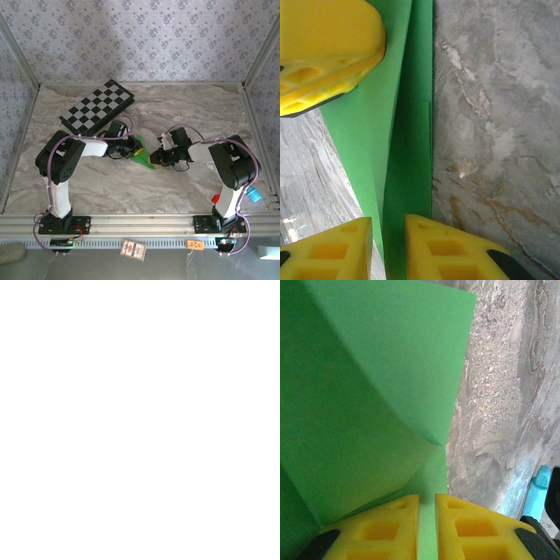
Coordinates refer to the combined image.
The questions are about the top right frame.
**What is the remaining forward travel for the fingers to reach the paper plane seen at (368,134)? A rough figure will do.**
The axial distance from the jaws to the paper plane seen at (368,134) is 3 cm.

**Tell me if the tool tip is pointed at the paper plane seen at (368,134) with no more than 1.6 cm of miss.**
no

